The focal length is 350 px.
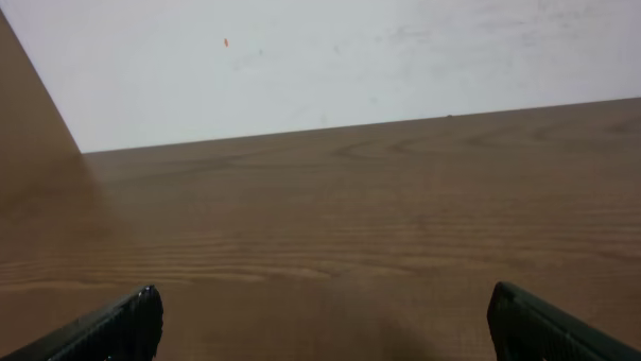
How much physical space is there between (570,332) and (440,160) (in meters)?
0.424

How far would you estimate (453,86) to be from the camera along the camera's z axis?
1.878 ft

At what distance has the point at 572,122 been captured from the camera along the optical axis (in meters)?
0.520

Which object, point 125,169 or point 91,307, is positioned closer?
point 91,307

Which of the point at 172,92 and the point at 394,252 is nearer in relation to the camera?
the point at 394,252

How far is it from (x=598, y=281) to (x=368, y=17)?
1.445 feet

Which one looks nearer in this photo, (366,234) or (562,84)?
(366,234)

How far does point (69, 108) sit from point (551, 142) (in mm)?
806

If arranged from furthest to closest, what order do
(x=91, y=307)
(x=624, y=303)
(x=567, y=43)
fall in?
(x=567, y=43)
(x=91, y=307)
(x=624, y=303)

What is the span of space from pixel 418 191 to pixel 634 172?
0.806 feet

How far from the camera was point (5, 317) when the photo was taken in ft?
1.076

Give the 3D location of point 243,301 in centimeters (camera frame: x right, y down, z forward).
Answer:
(-6.9, 10.9, 31.0)

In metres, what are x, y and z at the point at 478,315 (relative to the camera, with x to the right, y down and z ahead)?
(0.122, 0.105, 0.267)

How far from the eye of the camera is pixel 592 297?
267mm

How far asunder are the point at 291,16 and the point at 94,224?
409 mm

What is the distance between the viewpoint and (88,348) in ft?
0.224

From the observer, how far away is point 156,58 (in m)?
0.574

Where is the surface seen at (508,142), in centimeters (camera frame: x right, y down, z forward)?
(26.9, -5.4, 49.2)

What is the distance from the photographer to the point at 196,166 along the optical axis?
22.04 inches

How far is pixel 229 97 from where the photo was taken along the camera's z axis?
1.978 ft

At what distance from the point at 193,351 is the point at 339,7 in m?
0.487

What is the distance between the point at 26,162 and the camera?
575 millimetres

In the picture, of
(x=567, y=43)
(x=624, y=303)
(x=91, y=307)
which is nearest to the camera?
(x=624, y=303)
